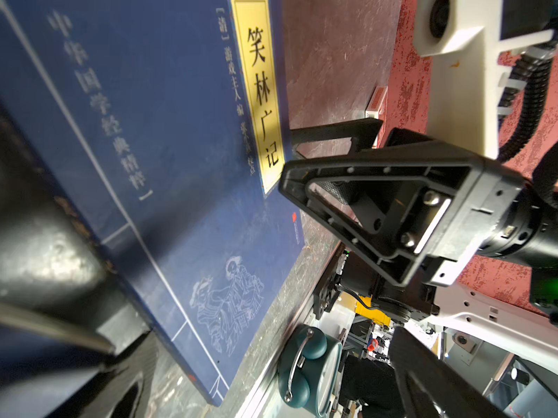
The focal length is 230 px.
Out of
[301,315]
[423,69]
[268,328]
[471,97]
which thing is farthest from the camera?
[423,69]

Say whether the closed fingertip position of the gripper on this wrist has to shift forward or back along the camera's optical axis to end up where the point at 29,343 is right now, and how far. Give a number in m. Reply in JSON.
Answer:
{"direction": "back", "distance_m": 0.017}

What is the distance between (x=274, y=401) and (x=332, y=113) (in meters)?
0.344

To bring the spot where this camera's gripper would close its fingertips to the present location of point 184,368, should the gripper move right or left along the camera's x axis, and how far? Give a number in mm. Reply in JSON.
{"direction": "left", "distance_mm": 45}

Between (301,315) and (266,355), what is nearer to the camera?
(266,355)

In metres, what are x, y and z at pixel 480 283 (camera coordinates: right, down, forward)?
(0.533, 0.184, 0.636)

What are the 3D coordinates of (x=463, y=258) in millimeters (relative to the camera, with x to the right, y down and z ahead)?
(94, 24, 122)

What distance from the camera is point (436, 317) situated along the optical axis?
1.071ft

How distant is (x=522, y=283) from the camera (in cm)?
58.2

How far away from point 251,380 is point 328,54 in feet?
1.006

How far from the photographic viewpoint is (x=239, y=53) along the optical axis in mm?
104

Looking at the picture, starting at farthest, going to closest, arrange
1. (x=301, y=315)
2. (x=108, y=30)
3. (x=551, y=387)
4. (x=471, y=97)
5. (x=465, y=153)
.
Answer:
(x=551, y=387) → (x=301, y=315) → (x=471, y=97) → (x=465, y=153) → (x=108, y=30)

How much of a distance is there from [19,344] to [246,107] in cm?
11.8

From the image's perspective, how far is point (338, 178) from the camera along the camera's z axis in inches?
4.38

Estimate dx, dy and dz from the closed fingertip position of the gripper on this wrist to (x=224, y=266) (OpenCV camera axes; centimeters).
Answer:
(-2.5, -2.3, 2.6)

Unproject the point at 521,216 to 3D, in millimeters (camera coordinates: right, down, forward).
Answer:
(146, 4, 145)

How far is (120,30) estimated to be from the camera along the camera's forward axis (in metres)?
0.064

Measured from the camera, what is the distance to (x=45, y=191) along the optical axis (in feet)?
0.234

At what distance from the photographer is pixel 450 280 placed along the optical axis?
0.424 ft

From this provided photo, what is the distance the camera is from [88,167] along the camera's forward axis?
64 mm

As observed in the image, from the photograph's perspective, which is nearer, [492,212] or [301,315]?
[492,212]

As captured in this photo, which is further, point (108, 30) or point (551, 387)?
point (551, 387)

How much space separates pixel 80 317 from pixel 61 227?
0.116 feet

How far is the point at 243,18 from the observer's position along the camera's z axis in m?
0.104

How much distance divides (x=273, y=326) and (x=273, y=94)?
0.723 ft

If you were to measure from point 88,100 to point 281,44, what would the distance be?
10.4 centimetres

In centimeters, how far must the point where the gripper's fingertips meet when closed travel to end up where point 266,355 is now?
19.4
